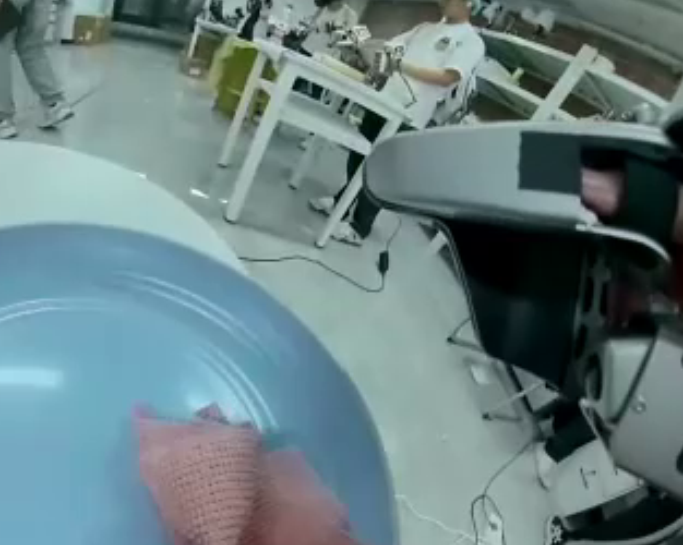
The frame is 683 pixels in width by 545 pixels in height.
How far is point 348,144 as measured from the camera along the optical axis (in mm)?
1568

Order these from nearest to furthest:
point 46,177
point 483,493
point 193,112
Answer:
point 46,177, point 483,493, point 193,112

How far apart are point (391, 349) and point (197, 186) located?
1.302 metres

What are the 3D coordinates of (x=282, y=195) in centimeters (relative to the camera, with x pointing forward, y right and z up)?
(218.5, -35.3, 50.1)

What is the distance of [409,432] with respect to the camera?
1.223 metres

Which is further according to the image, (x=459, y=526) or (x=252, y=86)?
(x=252, y=86)

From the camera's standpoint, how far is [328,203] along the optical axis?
2338mm

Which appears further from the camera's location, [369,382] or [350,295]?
[350,295]

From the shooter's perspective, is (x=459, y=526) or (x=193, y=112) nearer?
(x=459, y=526)

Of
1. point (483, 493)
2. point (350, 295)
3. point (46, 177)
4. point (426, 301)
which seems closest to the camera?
point (46, 177)

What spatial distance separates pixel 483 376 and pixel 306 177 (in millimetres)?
1825

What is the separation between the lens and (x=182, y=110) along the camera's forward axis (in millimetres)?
2686

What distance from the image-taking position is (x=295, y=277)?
154.1cm

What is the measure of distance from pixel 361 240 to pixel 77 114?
2092mm

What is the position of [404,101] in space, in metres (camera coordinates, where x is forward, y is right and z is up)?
(1.779, 0.347, 0.862)

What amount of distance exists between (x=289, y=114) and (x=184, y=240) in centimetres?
134.1

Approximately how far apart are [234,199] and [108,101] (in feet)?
5.844

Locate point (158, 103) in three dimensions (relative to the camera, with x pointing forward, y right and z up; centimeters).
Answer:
(260.3, -141.4, 156.9)

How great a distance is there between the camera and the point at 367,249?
2.232m

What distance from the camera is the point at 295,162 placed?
9.333 ft

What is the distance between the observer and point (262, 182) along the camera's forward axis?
2.186m

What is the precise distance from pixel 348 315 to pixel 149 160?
139.7cm

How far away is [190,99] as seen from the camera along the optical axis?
3089mm
